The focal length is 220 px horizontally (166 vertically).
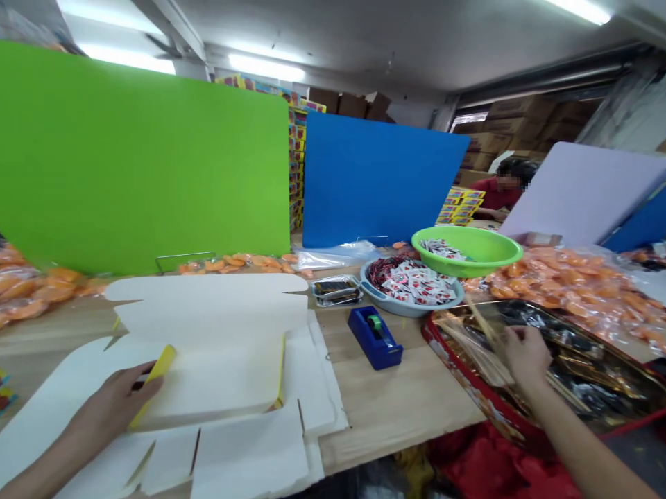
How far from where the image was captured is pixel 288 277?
0.364 metres

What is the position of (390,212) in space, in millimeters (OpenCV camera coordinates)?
(239, -201, 892)

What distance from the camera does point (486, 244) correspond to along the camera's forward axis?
27.58 inches

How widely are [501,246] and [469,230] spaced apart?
11.5cm

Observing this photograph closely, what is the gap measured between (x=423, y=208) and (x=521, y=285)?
51.4 cm

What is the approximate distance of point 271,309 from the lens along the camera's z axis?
1.283 ft

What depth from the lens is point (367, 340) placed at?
0.453 m

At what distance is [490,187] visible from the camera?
1.797 meters

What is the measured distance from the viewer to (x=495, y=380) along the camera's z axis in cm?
39.9

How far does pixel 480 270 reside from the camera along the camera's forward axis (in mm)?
618

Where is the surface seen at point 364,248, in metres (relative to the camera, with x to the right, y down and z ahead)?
(0.143, -0.005, 0.965)

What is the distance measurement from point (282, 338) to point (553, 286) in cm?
82.5

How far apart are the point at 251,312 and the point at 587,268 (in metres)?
1.065

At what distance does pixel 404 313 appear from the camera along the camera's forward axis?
0.571m

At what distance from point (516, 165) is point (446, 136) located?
1.333 meters

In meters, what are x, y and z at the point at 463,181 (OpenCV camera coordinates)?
(1.979, -1.354, 3.189)

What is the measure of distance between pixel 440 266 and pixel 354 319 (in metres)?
0.340

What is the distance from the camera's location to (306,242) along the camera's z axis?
0.897 metres
